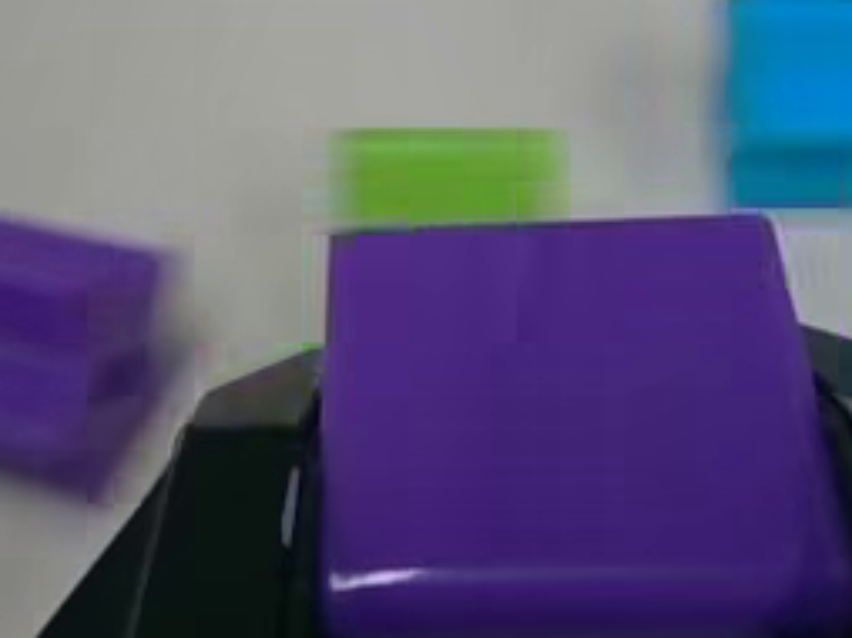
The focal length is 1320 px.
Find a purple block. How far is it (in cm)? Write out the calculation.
Pixel: (575, 495)
Endpoints: (323, 507), (840, 507)
Size in the image = 840 - 323 = 517 px
Physical size ≈ 2.8 cm
Depth = focal length × physical size / size in the image = 1320 × 2.8 / 517 = 7.1 cm
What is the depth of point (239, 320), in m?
0.193
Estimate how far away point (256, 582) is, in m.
0.063
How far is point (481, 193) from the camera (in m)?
0.179
